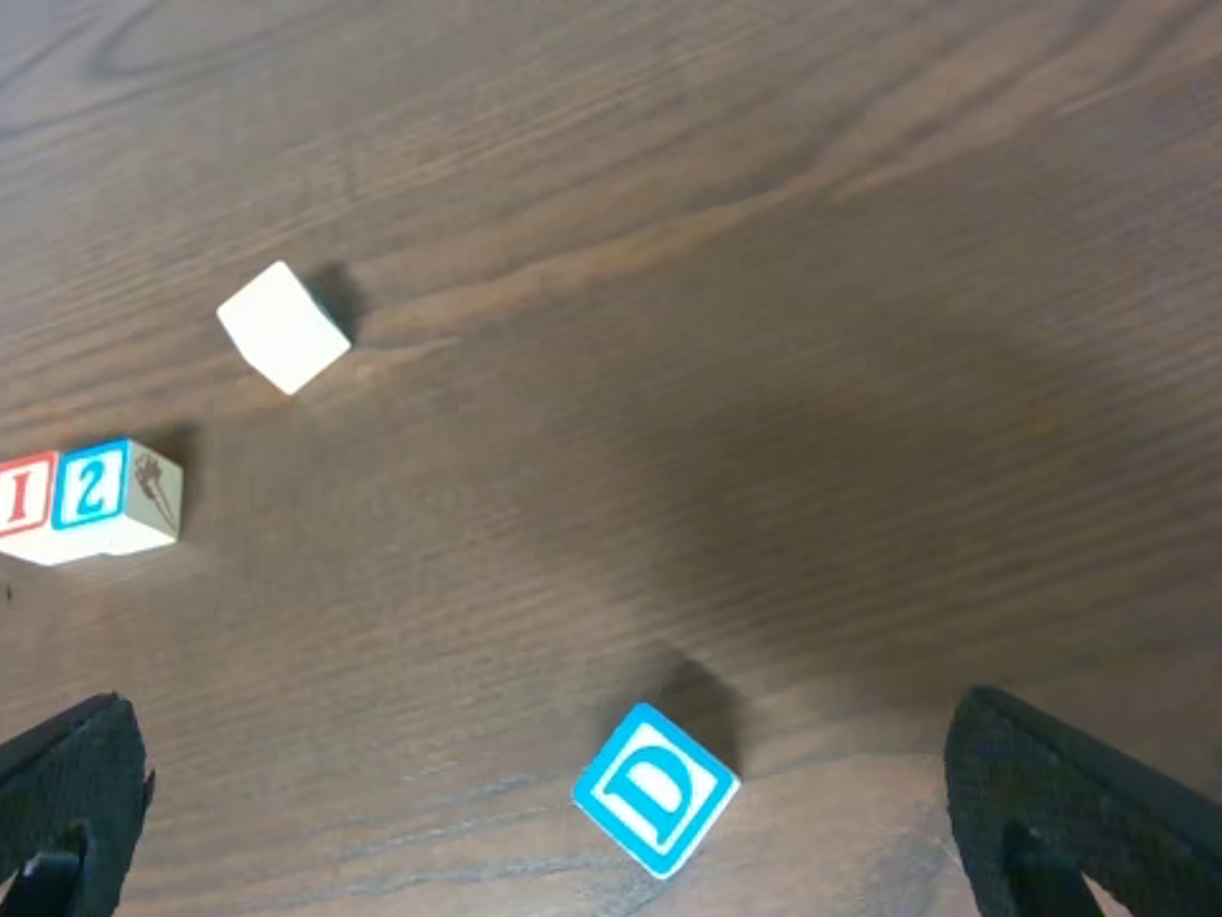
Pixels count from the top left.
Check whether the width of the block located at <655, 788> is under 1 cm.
no
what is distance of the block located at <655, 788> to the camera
approx. 19.9 cm
